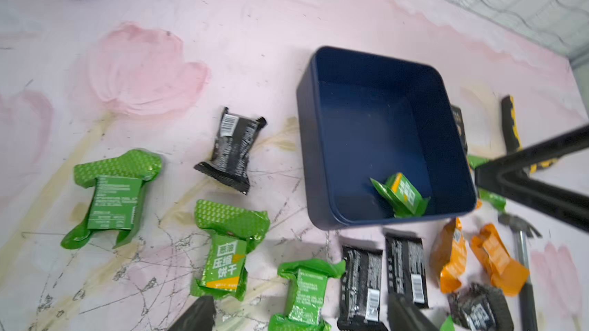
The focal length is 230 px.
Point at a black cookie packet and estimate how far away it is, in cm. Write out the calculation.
Position in the image: (238, 128)
Endpoints: (219, 181), (250, 119)
Apparent size = √((250 - 219)² + (181 - 119)²) = 69 px
True size ≈ 6.7 cm
Distance from the camera = focal length × true size / apparent size = 230 × 6.7 / 69 = 22.3 cm
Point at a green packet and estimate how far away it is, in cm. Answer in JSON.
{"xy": [300, 325], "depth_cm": 20.9}
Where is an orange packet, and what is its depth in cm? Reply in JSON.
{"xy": [447, 256], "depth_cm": 26.5}
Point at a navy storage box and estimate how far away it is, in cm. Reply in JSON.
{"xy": [378, 128], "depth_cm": 32.2}
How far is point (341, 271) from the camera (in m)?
0.23
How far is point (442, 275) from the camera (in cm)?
26.1
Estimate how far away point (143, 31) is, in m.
0.26
